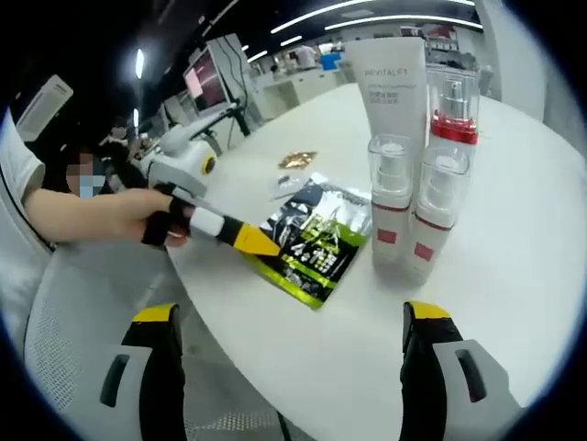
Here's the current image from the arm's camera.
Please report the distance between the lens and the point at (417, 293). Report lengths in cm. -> 14.1 centimeters.
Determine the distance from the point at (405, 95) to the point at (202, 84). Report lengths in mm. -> Roughly 781 millimeters in a straight line.
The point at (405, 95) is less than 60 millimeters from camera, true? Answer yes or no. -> No.
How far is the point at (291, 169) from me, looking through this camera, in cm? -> It's roughly 36.5 centimeters from the lens.
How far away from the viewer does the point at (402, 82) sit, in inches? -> Maybe 3.6 inches.
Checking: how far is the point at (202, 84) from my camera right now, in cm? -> Around 57.0 centimeters.
